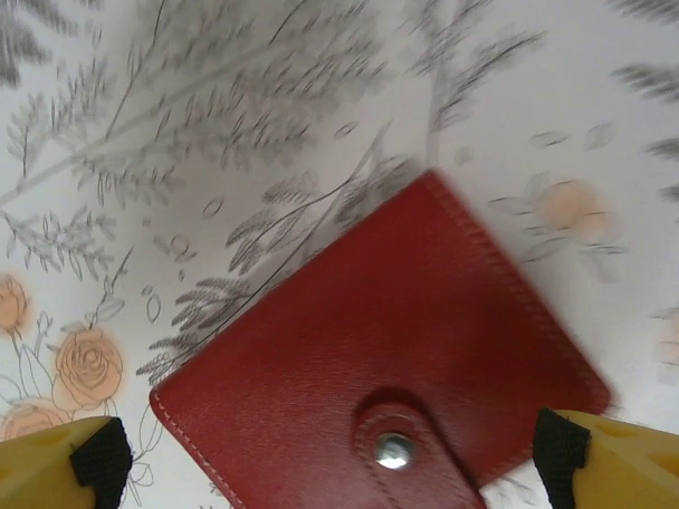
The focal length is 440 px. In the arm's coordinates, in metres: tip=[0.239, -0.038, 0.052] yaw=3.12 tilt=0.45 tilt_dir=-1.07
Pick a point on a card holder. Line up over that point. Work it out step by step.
Card holder: pixel (379, 357)
Spot straight below the gripper: (351, 396)
Gap right in the picture ~ 0.008 m
Gap up in the picture ~ 0.010 m
Picture right, in the arm's axes = (cos(yaw), sin(yaw)) = (cos(3.12), sin(3.12)) = (-1.000, 0.022)
Picture up, in the arm's axes = (-sin(yaw), cos(yaw)) = (-0.022, -1.000)
Move = gap right * picture right + gap up * picture up = 0.008 * (-1.000, 0.022) + 0.010 * (-0.022, -1.000) = (-0.008, -0.010) m
New position = tip + move = (0.239, -0.038) + (-0.008, -0.010) = (0.231, -0.048) m
Distance to move = sqrt((-0.008)**2 + (-0.010)**2) = 0.013 m
Already lined up (within 0.02 m)? 0.013 < 0.02, so yes
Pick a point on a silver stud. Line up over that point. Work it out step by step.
Silver stud: pixel (395, 450)
Spot straight below the gripper: (351, 396)
Gap right in the picture ~ 0.012 m
Gap up in the picture ~ -0.013 m
Picture right, in the arm's axes = (cos(yaw), sin(yaw)) = (cos(3.12), sin(3.12)) = (-1.000, 0.022)
Picture up, in the arm's axes = (-sin(yaw), cos(yaw)) = (-0.022, -1.000)
Move = gap right * picture right + gap up * picture up = 0.012 * (-1.000, 0.022) + (-0.013) * (-0.022, -1.000) = (-0.012, 0.013) m
New position = tip + move = (0.239, -0.038) + (-0.012, 0.013) = (0.227, -0.025) m
Distance to move = sqrt((-0.012)**2 + 0.013**2) = 0.018 m
Already lined up (within 0.02 m)? 0.018 < 0.02, so yes
